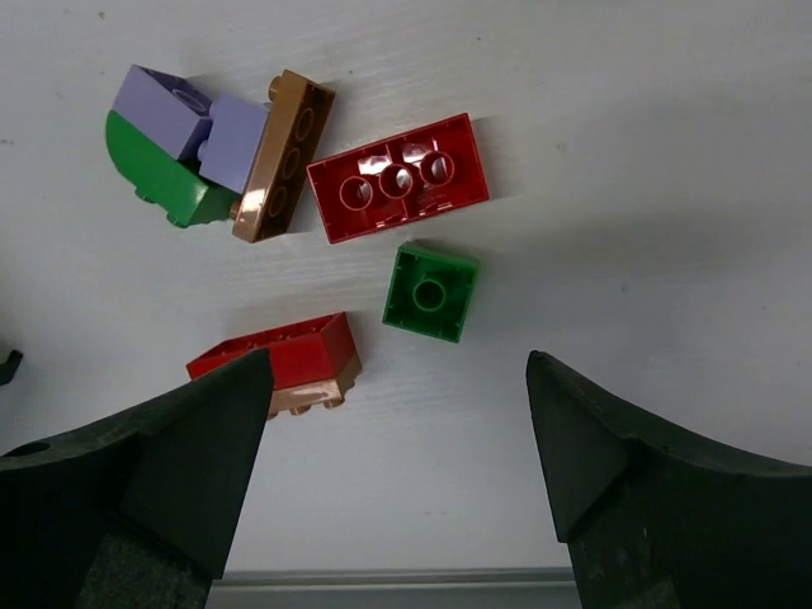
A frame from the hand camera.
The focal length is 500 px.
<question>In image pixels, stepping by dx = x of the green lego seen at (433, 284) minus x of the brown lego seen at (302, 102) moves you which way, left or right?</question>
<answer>right</answer>
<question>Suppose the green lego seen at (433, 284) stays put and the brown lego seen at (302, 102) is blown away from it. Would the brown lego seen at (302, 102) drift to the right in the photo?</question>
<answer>no</answer>
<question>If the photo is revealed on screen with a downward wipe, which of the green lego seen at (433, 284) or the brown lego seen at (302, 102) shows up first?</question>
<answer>the brown lego</answer>
